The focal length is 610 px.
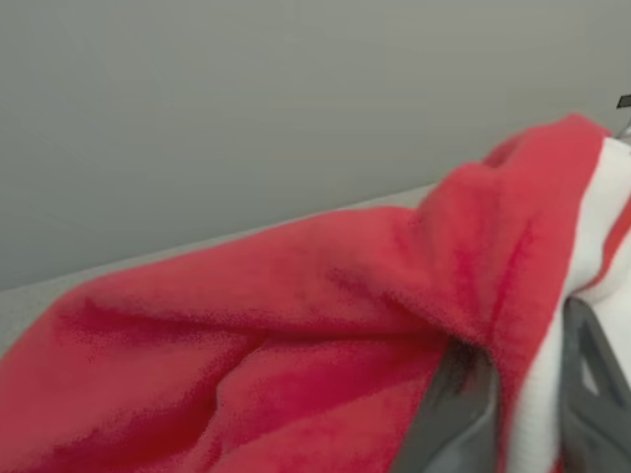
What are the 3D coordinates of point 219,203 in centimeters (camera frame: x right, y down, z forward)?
(-8.6, -3.1, 63.9)

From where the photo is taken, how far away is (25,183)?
575 mm

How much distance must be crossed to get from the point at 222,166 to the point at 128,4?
15.8 cm

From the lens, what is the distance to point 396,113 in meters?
0.623

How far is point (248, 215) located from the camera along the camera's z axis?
0.656m

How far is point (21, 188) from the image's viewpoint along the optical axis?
1.891 ft

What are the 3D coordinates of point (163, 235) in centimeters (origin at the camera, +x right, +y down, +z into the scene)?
(-13.7, 0.1, 64.2)

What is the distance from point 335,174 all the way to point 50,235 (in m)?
0.254

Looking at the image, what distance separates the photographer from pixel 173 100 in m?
0.557

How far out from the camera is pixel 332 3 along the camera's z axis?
0.531m

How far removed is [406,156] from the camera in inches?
26.22

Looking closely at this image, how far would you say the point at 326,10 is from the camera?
535 mm

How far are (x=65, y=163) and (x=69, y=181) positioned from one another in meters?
0.017

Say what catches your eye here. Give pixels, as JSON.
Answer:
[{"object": "garment", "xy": [208, 408]}]

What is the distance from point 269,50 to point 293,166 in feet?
0.400
